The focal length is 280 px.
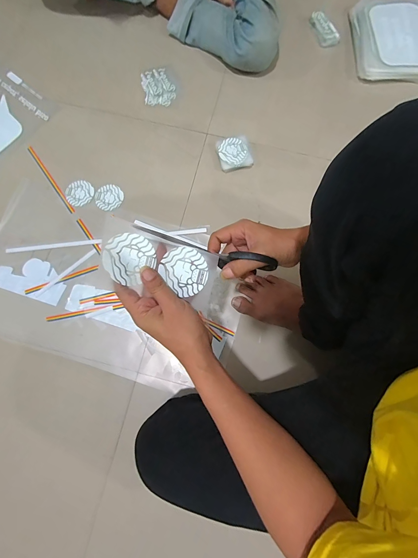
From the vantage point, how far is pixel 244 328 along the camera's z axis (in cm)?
60.1

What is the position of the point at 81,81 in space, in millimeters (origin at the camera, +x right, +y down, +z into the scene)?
(-341, -530, 744)

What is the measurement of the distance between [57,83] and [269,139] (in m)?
0.574

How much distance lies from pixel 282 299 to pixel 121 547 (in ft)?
2.753

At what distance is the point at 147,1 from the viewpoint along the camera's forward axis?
723 mm

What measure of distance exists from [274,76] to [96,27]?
20.30 inches

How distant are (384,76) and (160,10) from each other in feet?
2.065

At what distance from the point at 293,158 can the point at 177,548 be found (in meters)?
1.168

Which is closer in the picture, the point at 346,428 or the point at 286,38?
the point at 346,428

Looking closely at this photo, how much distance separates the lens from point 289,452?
0.328m

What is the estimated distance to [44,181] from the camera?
0.674 metres

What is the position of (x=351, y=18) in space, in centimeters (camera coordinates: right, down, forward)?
(38.8, -70.7, 75.5)

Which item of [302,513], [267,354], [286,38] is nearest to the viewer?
[302,513]

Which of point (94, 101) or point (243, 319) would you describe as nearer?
point (243, 319)

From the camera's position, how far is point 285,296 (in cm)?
57.6

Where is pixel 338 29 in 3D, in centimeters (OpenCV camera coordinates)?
(34.7, -66.8, 74.3)

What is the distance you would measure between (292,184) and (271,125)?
0.538 ft

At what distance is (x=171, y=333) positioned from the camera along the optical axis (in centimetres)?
34.8

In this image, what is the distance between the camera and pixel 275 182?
0.679m

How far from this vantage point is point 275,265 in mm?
381

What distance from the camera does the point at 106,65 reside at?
2.484 ft

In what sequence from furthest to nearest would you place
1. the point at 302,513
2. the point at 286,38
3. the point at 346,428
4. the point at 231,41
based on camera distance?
the point at 286,38, the point at 231,41, the point at 346,428, the point at 302,513

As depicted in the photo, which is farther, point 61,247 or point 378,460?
point 61,247
